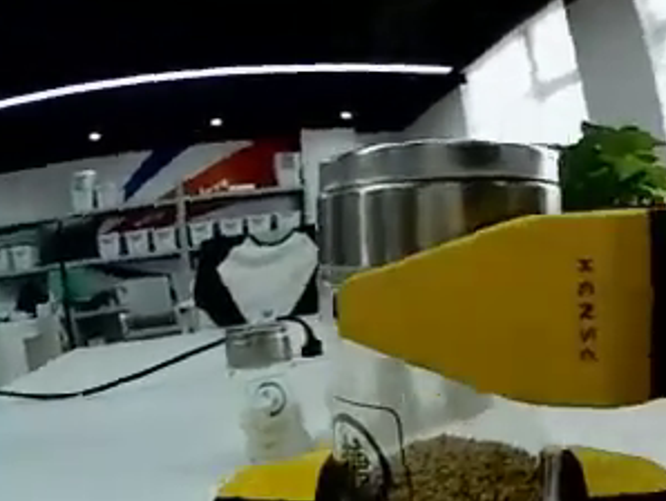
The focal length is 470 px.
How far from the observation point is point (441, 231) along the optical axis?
7.6cm

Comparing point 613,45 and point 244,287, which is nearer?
point 244,287

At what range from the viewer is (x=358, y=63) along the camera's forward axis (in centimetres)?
390.9

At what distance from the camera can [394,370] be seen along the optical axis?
3.37 inches

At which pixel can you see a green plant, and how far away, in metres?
(620, 162), 0.775 metres

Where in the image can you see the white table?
[16,497]

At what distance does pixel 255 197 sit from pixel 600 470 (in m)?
5.338

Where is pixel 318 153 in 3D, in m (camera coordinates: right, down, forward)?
(-0.197, -1.146, 5.532)

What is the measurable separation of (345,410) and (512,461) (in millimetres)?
36

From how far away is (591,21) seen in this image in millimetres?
2556

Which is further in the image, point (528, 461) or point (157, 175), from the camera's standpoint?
point (157, 175)

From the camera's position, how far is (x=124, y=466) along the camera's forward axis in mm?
298

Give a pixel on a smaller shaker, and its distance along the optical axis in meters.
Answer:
[267,390], 0.280 meters

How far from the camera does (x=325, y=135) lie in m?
5.664

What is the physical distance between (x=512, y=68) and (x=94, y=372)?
388.6 cm

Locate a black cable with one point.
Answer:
(150, 370)

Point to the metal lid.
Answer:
[436,195]

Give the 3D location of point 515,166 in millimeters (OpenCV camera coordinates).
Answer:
(32, -15, 78)

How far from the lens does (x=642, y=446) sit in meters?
0.192

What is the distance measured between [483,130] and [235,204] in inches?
110.39

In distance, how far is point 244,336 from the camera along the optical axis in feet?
0.941
